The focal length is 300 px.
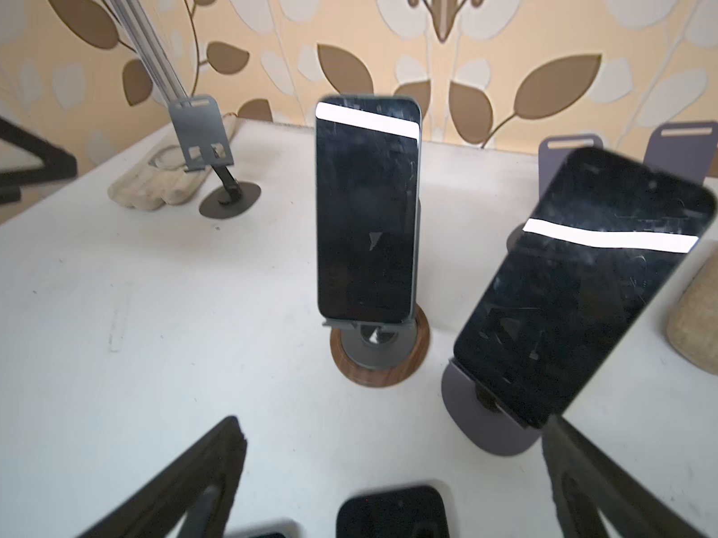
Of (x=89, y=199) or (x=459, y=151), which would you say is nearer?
(x=459, y=151)

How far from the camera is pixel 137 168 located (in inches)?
20.90

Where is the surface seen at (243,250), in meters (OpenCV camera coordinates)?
(-0.142, -0.022, 0.396)

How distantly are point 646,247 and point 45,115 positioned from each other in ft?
2.770

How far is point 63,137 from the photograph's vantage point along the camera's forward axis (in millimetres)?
605

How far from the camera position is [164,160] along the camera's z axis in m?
0.532

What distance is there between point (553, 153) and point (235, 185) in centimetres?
42.4

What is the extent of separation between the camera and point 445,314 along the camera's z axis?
29.5cm

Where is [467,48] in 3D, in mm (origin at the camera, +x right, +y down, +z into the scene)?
(158, -297, 417)

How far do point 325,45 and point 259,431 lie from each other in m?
0.529

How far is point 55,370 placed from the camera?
1.049ft

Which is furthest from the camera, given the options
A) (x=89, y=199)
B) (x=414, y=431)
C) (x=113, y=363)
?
(x=89, y=199)

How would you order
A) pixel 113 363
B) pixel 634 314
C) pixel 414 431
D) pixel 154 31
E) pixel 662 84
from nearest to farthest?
pixel 634 314, pixel 414 431, pixel 113 363, pixel 662 84, pixel 154 31

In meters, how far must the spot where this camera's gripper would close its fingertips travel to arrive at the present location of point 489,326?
0.116

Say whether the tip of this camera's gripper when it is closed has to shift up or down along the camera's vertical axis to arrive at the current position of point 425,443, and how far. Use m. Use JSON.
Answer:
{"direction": "down", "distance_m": 0.075}

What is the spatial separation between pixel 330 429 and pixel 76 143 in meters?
0.718

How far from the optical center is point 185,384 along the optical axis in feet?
0.951

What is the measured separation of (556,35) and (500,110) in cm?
10.7

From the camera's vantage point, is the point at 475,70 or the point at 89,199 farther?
the point at 89,199

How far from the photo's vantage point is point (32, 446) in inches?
10.84

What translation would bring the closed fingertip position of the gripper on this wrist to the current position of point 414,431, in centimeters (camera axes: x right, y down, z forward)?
(3.4, 7.0, 13.9)

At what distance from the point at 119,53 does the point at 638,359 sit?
36.59 inches

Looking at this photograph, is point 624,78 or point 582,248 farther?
point 624,78

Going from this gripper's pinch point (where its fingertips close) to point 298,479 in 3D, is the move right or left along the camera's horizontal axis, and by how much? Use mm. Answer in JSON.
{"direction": "left", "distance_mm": 53}

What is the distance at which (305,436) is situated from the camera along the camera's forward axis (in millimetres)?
245

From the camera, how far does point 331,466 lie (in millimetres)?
229

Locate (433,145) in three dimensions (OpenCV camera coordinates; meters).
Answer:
(0.127, -0.192, 0.490)
